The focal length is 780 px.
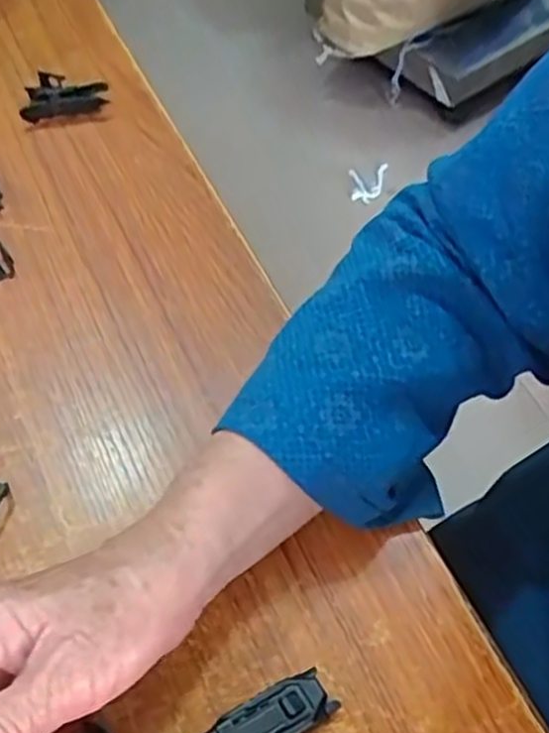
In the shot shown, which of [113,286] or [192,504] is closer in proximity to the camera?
[192,504]

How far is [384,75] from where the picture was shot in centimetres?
143.7

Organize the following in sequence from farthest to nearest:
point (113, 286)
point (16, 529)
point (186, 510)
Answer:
point (113, 286) > point (16, 529) > point (186, 510)

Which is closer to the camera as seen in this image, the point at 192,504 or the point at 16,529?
the point at 192,504

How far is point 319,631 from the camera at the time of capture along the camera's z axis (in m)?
0.342

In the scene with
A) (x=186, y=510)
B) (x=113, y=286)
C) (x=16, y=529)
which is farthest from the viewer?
(x=113, y=286)

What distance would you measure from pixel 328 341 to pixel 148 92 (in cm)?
28.9

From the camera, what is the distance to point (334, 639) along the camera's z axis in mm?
338

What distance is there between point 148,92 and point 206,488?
350 millimetres

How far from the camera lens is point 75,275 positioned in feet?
1.524

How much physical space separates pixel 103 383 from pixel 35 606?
0.598ft

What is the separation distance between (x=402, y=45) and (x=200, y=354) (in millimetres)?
1093

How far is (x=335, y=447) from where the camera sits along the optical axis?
1.094ft

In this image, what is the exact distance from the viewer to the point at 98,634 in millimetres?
257

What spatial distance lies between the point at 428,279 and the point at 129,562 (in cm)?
19.0

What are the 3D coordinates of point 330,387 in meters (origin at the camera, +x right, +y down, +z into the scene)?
(0.023, 0.010, 0.340)

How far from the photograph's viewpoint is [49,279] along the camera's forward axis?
0.459 meters

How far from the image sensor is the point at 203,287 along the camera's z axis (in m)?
0.459

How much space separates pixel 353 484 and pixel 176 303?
0.568 ft

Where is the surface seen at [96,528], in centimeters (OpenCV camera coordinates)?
(-8.6, 7.8, 36.4)

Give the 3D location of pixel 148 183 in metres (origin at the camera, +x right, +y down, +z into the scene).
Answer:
(-0.082, -0.113, 0.509)

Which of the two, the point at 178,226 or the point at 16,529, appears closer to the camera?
the point at 16,529

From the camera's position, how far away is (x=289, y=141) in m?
1.871
